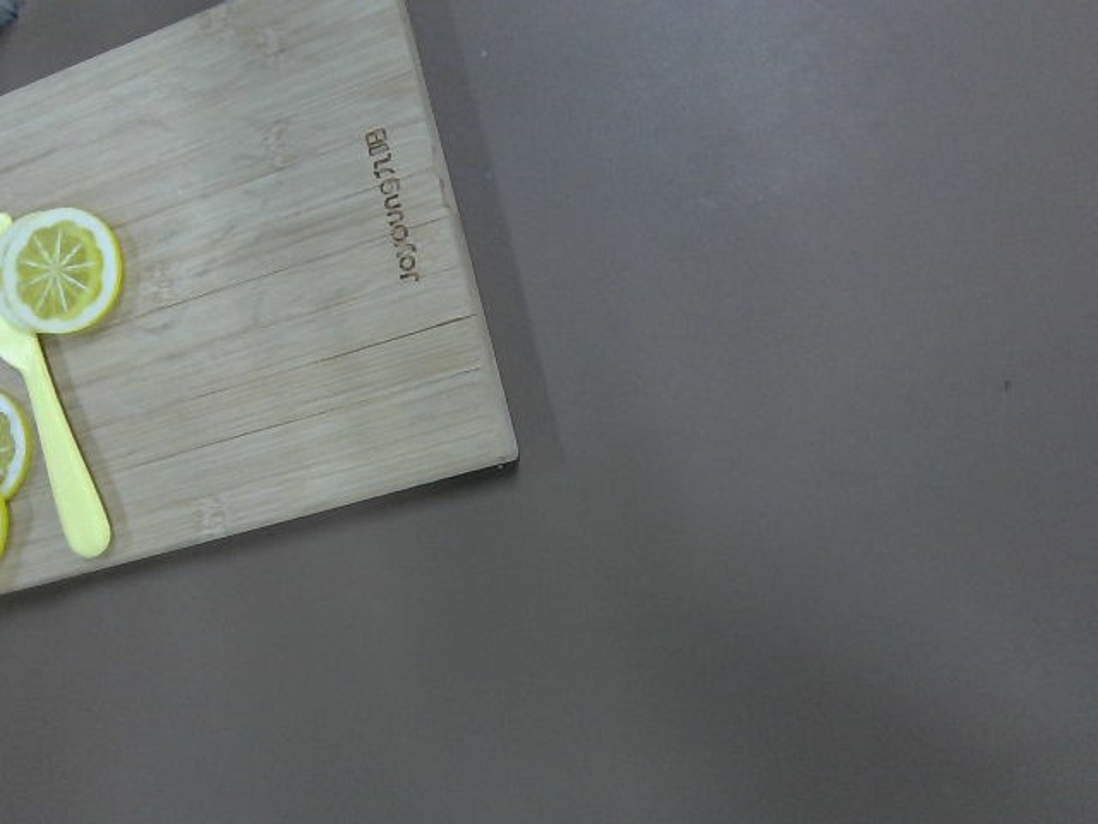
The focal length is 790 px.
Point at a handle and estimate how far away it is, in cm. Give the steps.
Location: (86, 524)
Edges: (27, 369), (97, 556)
Span in the image = sqrt((97 - 27)^2 + (556 - 369)^2) = 200 px
Real span: about 9.6 cm
Depth = focal length * real span / span in the image = 790 * 9.6 / 200 = 37.9 cm
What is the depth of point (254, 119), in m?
0.365
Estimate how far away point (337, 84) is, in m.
0.357
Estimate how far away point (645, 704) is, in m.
0.341
